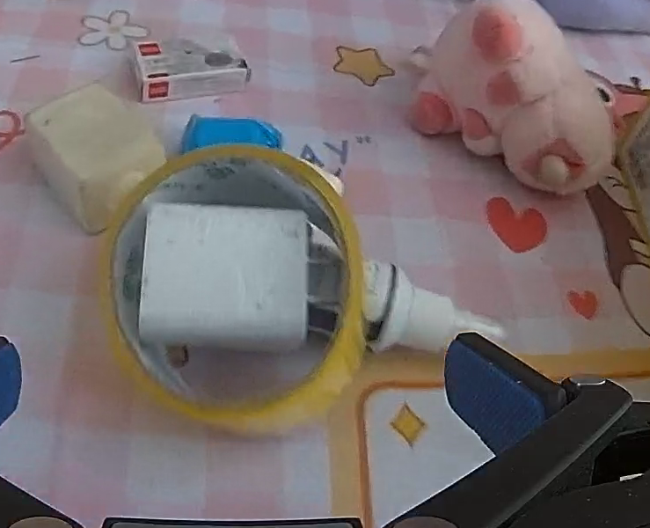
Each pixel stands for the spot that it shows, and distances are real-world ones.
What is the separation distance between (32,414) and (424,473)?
14.0 centimetres

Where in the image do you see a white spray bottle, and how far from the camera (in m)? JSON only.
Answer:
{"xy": [410, 318], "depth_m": 0.239}

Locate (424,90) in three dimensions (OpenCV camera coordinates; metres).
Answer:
(0.052, -0.087, 0.326)

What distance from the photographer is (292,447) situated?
225 millimetres

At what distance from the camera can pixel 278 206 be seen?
0.21 m

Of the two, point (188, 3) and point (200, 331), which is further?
point (188, 3)

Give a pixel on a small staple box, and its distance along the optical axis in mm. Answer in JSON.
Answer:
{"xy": [187, 67], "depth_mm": 302}

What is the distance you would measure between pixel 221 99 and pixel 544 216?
17.3 cm

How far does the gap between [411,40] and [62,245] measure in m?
0.24

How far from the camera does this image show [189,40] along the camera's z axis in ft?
1.03

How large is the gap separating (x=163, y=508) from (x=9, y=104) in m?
0.20

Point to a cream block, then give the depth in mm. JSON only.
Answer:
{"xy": [91, 157], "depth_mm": 239}

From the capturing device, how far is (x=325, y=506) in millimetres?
216

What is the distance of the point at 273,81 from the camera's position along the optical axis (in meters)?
0.33

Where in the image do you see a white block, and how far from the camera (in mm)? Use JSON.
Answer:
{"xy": [223, 279], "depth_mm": 195}

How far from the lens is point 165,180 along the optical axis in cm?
20.4

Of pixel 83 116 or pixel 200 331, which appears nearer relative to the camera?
pixel 200 331

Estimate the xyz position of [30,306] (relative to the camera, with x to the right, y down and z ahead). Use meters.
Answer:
(-0.109, 0.018, 0.229)

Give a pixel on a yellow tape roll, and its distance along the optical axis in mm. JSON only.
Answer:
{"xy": [352, 269], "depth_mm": 190}

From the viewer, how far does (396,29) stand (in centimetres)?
38.6

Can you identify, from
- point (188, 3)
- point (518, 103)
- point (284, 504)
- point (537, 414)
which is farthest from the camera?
point (188, 3)

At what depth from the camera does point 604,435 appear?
8.6 cm
